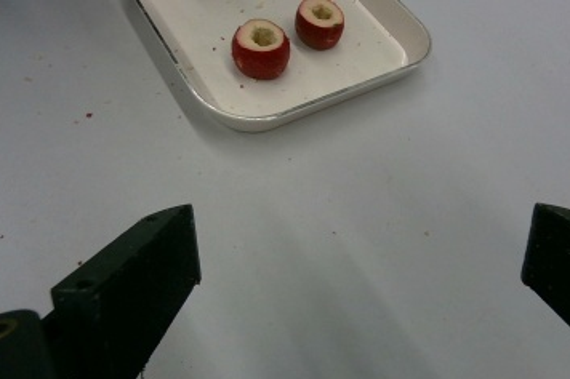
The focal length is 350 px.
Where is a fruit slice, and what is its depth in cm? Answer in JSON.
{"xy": [261, 43], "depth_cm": 18.9}
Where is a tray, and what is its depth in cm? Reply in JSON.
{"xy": [383, 47], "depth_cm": 22.5}
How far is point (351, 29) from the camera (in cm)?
22.7
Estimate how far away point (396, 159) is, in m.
0.188
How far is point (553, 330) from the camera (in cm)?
16.1
